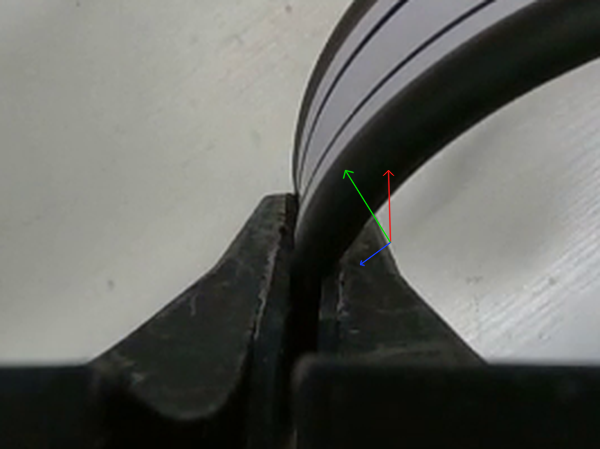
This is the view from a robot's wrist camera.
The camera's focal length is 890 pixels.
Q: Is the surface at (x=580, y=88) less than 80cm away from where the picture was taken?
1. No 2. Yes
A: 2.
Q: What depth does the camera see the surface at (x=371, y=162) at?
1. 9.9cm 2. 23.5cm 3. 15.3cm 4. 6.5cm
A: 1.
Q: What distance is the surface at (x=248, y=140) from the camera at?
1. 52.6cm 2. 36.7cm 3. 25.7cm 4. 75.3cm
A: 2.
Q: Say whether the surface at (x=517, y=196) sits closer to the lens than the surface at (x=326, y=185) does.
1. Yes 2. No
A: 2.
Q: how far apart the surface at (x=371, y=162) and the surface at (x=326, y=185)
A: 0.8cm
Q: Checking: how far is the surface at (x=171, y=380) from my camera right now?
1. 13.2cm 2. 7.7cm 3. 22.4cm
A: 2.
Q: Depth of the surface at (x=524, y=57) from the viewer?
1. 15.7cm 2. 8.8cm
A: 2.
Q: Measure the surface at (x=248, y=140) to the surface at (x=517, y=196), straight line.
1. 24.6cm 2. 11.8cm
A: 2.
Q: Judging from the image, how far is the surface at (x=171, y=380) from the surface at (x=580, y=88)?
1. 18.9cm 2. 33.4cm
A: 2.
